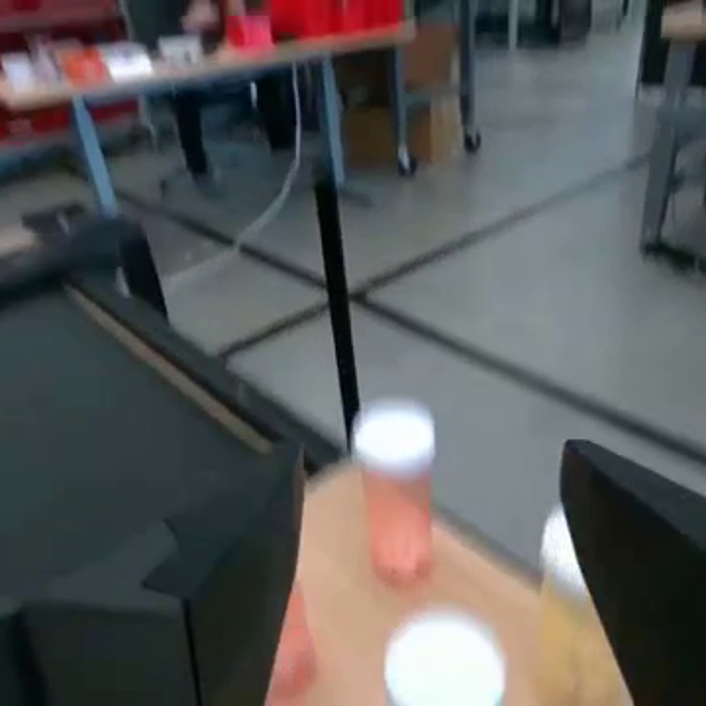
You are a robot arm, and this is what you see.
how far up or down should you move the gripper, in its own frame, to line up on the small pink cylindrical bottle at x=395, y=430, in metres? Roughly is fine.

0.04 metres down

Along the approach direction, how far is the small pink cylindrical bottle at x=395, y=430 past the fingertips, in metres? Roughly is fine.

Roughly 0.09 metres

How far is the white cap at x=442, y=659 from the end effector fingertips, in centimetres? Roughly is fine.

Roughly 6 centimetres

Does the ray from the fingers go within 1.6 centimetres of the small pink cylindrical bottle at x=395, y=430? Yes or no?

No

